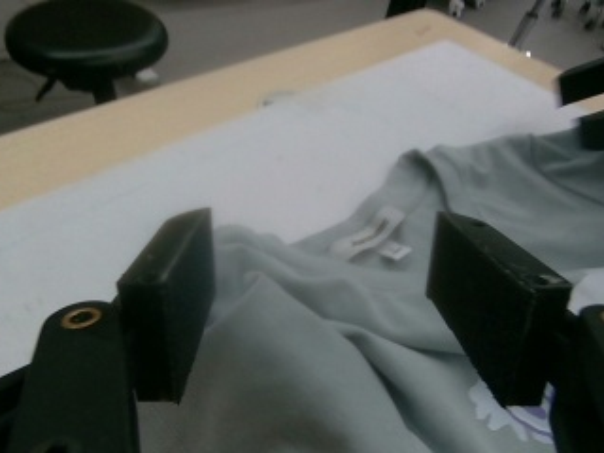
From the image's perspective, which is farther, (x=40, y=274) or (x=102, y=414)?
(x=40, y=274)

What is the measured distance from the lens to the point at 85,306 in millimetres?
70

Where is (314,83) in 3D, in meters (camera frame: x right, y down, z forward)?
(0.011, -0.129, 0.373)

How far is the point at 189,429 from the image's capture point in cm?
14.4

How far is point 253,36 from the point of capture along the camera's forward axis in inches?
71.21

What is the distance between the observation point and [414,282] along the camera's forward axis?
0.219 metres

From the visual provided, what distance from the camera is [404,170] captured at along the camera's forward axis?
0.286 meters

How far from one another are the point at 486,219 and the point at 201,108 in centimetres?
22.3

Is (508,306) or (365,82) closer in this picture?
(508,306)

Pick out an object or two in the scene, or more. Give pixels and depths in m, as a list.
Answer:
- neck label [372,233]: 0.240 m

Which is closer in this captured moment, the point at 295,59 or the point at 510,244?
the point at 510,244

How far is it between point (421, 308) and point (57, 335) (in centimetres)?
17.1

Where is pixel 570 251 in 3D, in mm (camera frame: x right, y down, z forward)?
(163, 16, 255)

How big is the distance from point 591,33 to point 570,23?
0.137 meters

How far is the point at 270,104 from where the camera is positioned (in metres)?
0.319

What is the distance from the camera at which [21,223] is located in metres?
0.209

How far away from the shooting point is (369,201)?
0.262m

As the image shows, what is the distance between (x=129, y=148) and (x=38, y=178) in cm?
5.8
